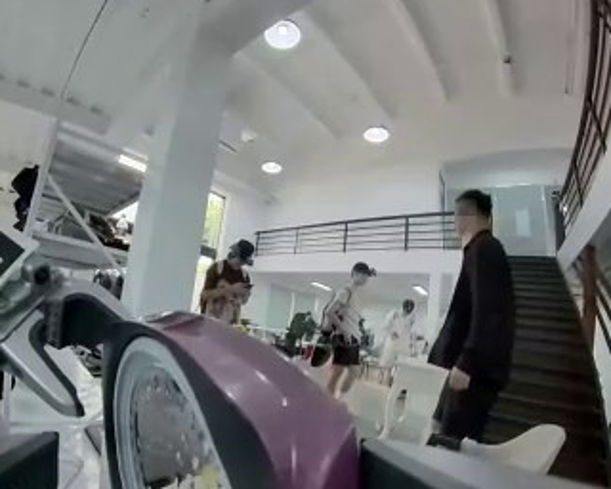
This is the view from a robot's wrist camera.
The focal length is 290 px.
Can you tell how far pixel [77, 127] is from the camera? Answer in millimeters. 1978 mm
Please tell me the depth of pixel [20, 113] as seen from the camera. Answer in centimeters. 188 cm
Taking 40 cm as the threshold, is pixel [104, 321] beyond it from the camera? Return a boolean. False
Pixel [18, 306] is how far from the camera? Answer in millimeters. 154 mm
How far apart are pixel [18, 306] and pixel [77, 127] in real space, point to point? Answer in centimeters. 274 cm
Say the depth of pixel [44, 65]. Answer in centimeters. 148 cm
